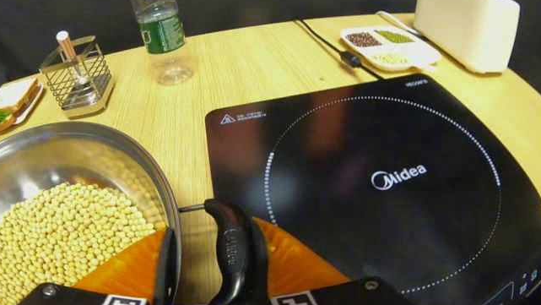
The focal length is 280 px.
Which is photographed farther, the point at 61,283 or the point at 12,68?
the point at 12,68

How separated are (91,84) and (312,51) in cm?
35.8

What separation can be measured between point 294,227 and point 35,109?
1.601ft

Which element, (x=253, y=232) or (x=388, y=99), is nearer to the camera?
(x=253, y=232)

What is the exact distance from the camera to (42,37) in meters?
0.407

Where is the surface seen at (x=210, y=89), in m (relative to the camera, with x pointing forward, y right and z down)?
(0.361, -0.083, -0.100)

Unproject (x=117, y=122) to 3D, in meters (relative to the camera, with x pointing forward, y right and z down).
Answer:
(0.317, -0.203, -0.040)

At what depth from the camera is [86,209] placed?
197mm

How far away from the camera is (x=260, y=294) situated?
0.283ft

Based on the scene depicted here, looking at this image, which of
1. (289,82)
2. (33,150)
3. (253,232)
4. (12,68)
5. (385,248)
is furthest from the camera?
(12,68)

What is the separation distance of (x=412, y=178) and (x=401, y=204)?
2.7 cm

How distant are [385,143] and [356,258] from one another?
0.362ft

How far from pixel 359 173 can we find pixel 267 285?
0.129 m

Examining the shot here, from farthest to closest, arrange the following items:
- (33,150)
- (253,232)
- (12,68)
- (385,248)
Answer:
(12,68)
(33,150)
(385,248)
(253,232)

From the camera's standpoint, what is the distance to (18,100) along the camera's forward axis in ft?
0.965

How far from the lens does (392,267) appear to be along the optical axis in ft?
0.477

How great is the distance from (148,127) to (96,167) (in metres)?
0.117

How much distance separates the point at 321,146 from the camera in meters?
0.217

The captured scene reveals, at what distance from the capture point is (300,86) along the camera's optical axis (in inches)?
13.86

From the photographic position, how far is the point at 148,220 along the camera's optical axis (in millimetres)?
196

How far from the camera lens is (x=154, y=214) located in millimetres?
192

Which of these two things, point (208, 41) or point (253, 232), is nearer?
point (253, 232)

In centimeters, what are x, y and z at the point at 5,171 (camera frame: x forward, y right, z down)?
(17.3, -25.9, 3.8)
